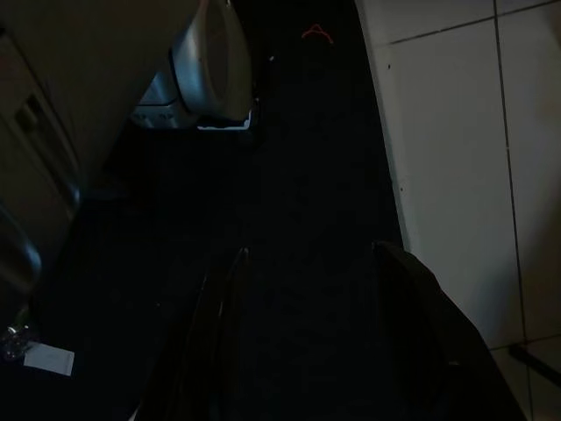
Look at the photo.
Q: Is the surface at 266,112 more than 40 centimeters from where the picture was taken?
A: Yes
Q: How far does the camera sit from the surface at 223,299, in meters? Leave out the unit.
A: 0.077
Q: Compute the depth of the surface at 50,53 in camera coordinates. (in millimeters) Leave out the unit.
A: 86
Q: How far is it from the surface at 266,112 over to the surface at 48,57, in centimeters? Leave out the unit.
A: 52.5
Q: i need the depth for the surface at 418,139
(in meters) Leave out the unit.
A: 0.633
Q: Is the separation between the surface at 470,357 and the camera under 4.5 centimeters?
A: No
